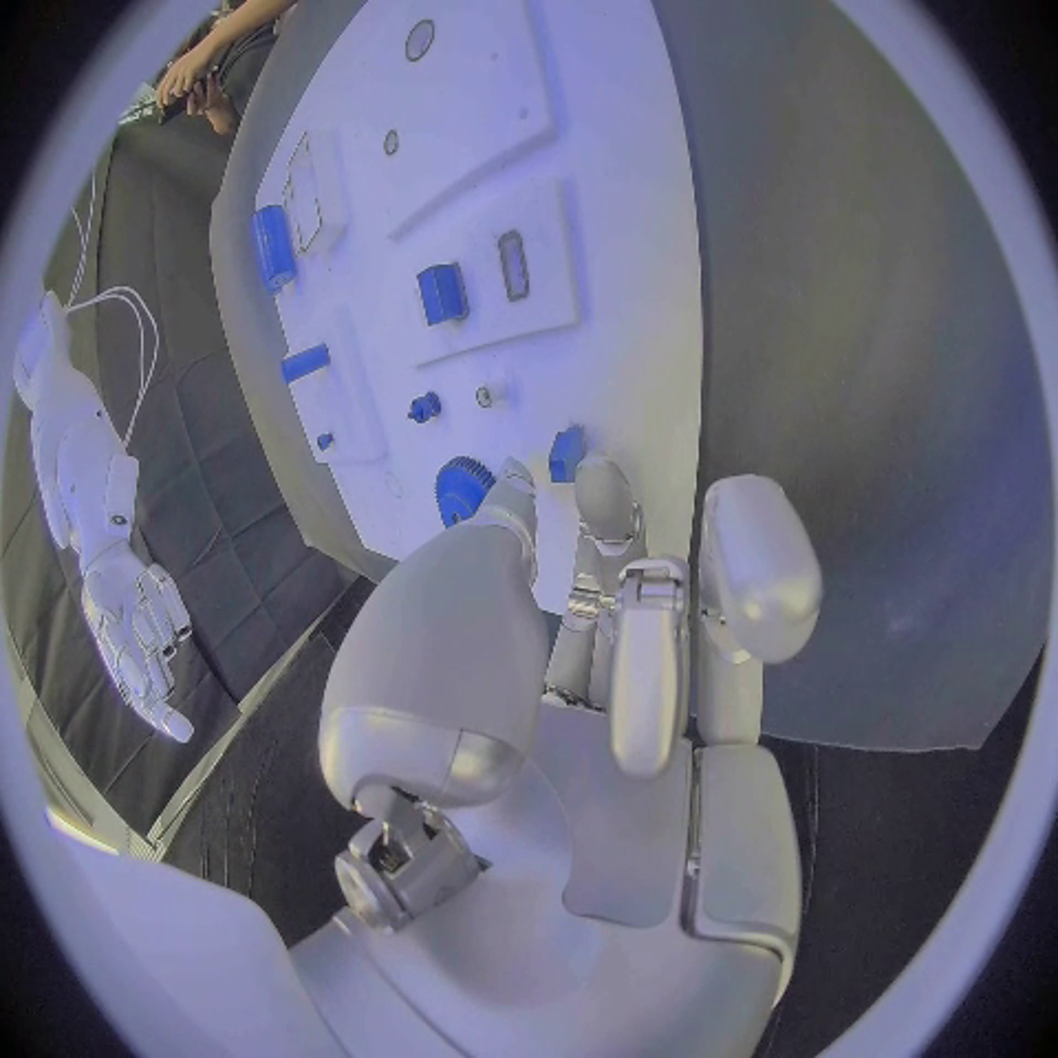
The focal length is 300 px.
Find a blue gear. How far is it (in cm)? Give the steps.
Location: (463, 483)
Endpoints: (441, 516), (477, 461)
Span in pixels = √((477 − 441)² + (516 − 461)²) = 66 px
Actual span ≈ 4.2 cm
Distance from the camera = focal length × actual span / span in pixels = 300 × 4.2 / 66 = 19.1 cm
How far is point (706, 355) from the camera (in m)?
0.105
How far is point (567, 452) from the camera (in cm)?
12.9
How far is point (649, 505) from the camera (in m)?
0.145
